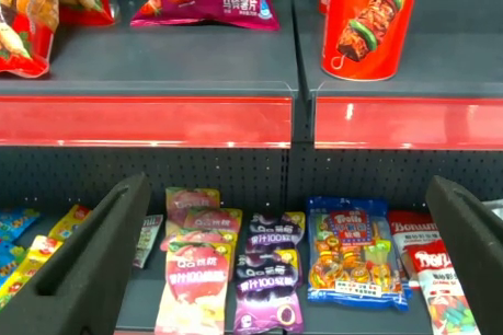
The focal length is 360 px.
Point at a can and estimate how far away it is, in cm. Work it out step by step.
Location: (365, 22)
Endpoints: (325, 34), (403, 42)
Span in pixels = √((403 − 325)² + (42 − 34)²) = 78 px
Actual span ≈ 6.2 cm
Distance = focal length × actual span ÷ span in pixels = 360 × 6.2 ÷ 78 = 28.6 cm
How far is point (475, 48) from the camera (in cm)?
33.7
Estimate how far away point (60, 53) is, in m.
0.346
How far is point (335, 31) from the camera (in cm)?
28.3
